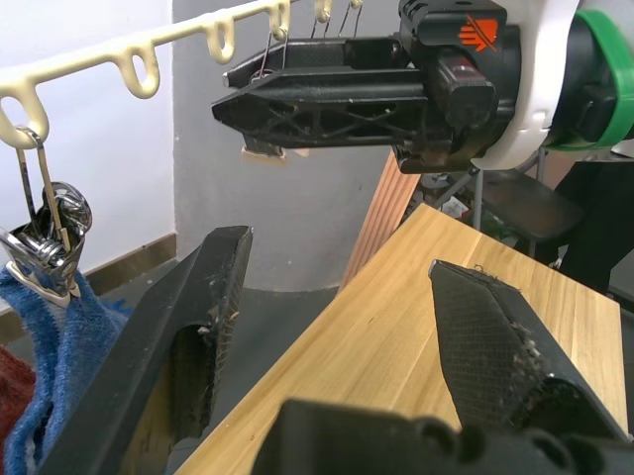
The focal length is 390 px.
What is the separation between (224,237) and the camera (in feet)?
0.279

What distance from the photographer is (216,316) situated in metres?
0.064

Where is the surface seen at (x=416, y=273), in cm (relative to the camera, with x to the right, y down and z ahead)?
(10.8, 4.1, 42.5)

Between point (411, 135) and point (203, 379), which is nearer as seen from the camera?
point (203, 379)

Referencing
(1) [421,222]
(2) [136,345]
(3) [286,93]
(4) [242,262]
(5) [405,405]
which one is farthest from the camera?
(1) [421,222]

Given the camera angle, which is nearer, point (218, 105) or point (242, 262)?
point (242, 262)

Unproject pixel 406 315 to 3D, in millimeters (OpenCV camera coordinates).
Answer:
(87, 77, 379)

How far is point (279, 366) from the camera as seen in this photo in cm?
32.9

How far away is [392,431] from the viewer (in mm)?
46

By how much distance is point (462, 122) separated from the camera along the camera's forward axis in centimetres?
11.8

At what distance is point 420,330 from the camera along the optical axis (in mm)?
368

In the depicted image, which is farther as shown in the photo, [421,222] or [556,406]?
[421,222]

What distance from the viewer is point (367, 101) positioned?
0.120 metres

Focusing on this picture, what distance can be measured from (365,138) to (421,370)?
0.855 ft

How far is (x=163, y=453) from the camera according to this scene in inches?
2.42

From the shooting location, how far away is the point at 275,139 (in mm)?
130

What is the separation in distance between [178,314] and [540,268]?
1.558ft

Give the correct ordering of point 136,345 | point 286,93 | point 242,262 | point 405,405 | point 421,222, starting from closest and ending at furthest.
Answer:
point 136,345 → point 242,262 → point 286,93 → point 405,405 → point 421,222

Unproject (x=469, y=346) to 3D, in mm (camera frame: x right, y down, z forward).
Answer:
(31, 23, 80)

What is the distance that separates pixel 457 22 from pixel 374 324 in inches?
11.36

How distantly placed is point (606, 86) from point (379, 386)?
0.854ft

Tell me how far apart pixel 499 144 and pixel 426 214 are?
1.271 feet
